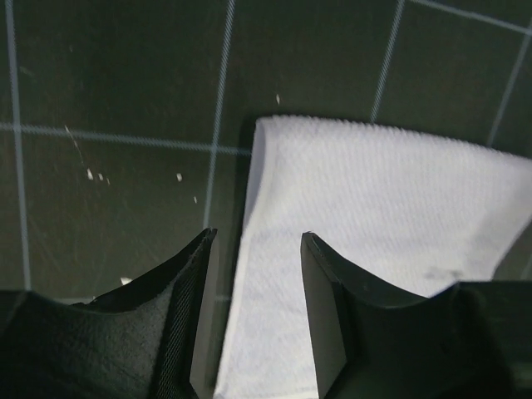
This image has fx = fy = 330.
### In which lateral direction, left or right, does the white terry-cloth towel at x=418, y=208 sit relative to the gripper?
Right.

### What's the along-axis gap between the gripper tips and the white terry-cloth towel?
About 76 millimeters.

